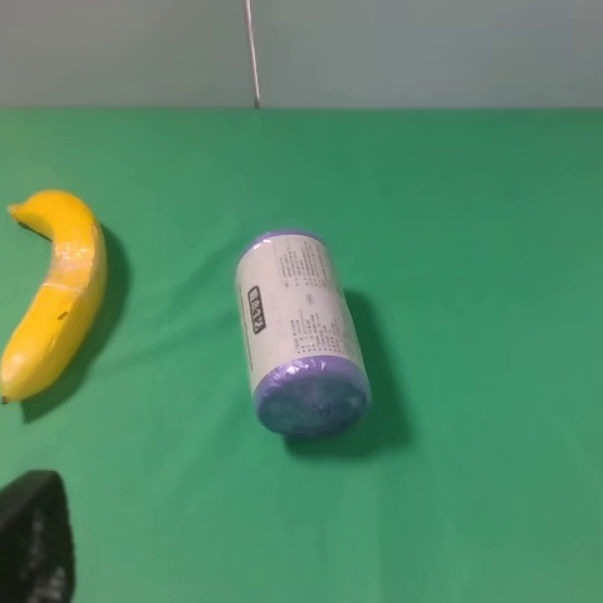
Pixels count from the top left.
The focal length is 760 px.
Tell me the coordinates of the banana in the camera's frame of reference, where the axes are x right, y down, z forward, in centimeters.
(-16.3, 1.3, 44.9)
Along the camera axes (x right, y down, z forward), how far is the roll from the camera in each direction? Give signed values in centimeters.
(-1.1, 4.3, 39.1)
